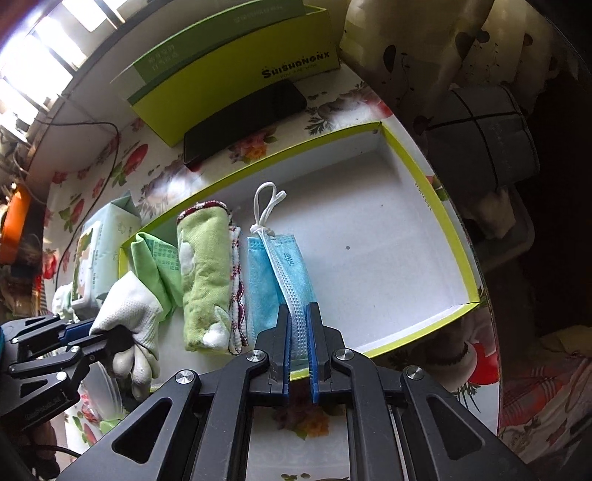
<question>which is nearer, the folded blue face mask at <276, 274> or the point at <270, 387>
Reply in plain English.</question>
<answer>That would be the point at <270, 387>.</answer>
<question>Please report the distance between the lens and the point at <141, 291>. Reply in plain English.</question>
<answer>Somewhere near 0.143 m.</answer>
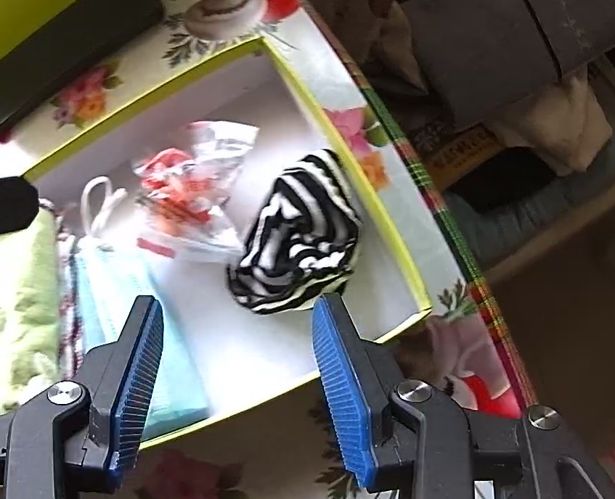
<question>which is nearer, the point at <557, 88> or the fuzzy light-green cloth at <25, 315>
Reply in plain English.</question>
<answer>That would be the fuzzy light-green cloth at <25, 315>.</answer>
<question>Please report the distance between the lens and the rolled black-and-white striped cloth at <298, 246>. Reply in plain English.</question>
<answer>Somewhere near 0.179 m.</answer>
